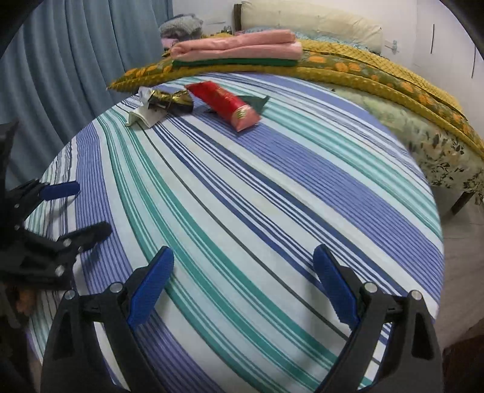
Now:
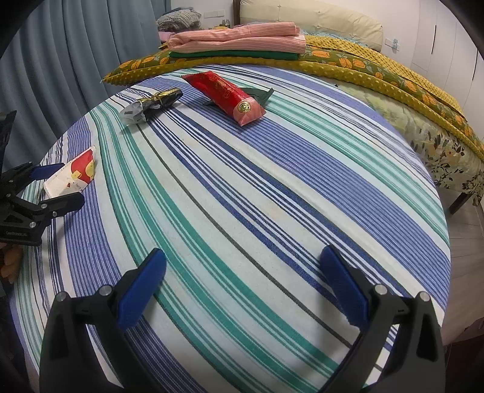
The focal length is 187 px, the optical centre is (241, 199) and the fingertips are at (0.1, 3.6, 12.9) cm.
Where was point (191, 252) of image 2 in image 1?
[194, 244]
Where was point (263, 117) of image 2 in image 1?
[258, 123]
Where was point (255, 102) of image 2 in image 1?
[251, 109]
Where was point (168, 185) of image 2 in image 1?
[173, 185]
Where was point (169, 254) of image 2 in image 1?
[176, 249]
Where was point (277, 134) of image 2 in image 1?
[271, 138]
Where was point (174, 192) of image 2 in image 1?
[178, 191]
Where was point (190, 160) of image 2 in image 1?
[192, 162]
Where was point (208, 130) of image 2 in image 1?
[208, 135]
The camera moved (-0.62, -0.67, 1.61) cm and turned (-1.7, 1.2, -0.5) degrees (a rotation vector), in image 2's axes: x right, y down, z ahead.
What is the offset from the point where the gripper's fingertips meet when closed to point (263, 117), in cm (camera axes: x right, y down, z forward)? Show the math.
In image 1: (258, 123)
Lens distortion: small
Without the rotation = (258, 123) rotated by (1.7, -1.2, 0.5) degrees = (255, 117)
Parallax in x = 255 - 263 = -8 px, too small to triangulate
Depth by eye ≈ 20.6 cm
Right of the camera ≈ 2.5 cm
Down from the camera ≈ -9.8 cm
From the fingertips = (right, down, depth) - fingertips = (2.5, -9.8, 20.6) - (0.1, 3.6, 12.9) = (2.4, -13.4, 7.7) cm
Between the fingers? no
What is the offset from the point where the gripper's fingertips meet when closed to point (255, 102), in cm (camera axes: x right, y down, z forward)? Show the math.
In image 1: (251, 109)
Lens distortion: too large to triangulate
Depth by eye ≈ 18.0 cm
Right of the camera ≈ 1.5 cm
Down from the camera ≈ -10.5 cm
From the fingertips = (right, down, depth) - fingertips = (1.5, -10.5, 18.0) - (0.1, 3.6, 12.9) = (1.4, -14.1, 5.1) cm
Between the fingers? no
